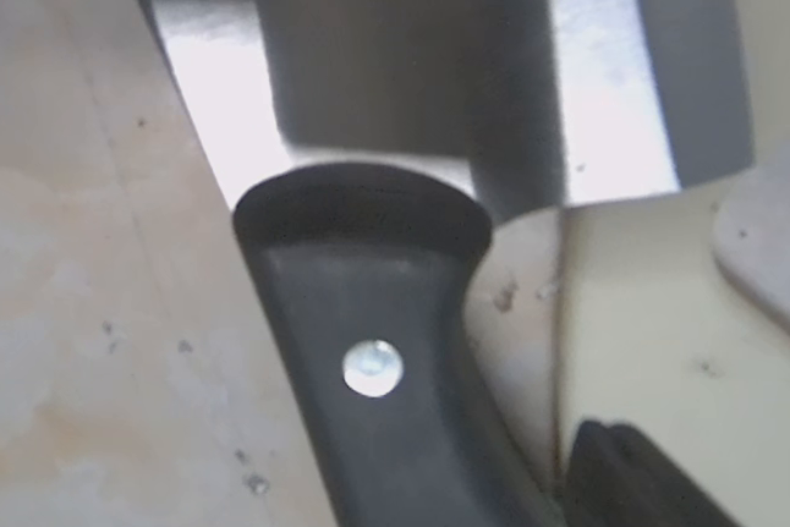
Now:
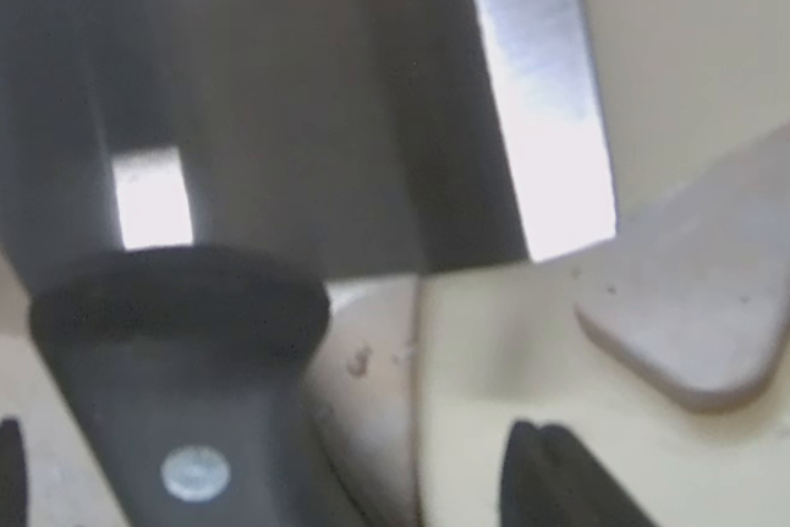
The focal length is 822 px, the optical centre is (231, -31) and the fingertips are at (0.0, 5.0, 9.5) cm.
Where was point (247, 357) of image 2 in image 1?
[424, 259]
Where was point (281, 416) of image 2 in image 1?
[448, 320]
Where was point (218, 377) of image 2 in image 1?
[399, 276]
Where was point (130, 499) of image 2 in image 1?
[310, 395]
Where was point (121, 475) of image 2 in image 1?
[305, 371]
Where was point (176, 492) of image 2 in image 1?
[354, 386]
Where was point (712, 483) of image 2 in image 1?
out of view
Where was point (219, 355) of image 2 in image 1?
[401, 255]
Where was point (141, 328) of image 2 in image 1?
[336, 227]
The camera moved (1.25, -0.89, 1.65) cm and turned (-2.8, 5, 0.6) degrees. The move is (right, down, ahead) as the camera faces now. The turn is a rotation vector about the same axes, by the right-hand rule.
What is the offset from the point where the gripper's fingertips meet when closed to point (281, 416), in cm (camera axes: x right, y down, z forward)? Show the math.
Same point in image 1: (448, 320)
Lens distortion: small
With the camera's turn undone = (448, 320) rotated by (2.8, -5, -0.6) degrees = (373, 266)
Parallax in y = 266 - 416 = -150 px
Pixels from centre = 266 - (-31) = 297 px
Depth = (focal length * move down - pixels from centre * move ahead) / parallax = (822 * (-0.89) - 297 * 1.65) / (-150) = (-731.58 - 490.05) / (-150) = -1221.63 / (-150) = 8.1 cm
Right of the camera ≈ 0.5 cm
Down from the camera ≈ 4.1 cm
From the fingertips = (right, down, depth) - fingertips = (0.5, 4.1, 8.1) - (0.0, 5.0, 9.5) = (0.5, -0.9, -1.4) cm
Between the fingers? maybe
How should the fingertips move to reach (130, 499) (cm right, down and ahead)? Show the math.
Same point in image 1: (310, 395)
Lens distortion: small
With the camera's turn undone = (310, 395) rotated by (2.8, -5, -0.6) degrees = (241, 343)
Parallax in y = 343 - 499 = -156 px
Pixels from centre = 343 - (-31) = 374 px
Depth = (focal length * move down - pixels from centre * move ahead) / parallax = (822 * (-0.89) - 374 * 1.65) / (-156) = (-731.58 - 617.1) / (-156) = -1348.68 / (-156) = 8.6 cm
Right of the camera ≈ -1.1 cm
Down from the camera ≈ 5.2 cm
From the fingertips = (right, down, depth) - fingertips = (-1.1, 5.2, 8.6) - (0.0, 5.0, 9.5) = (-1.1, 0.2, -0.9) cm
Between the fingers? yes
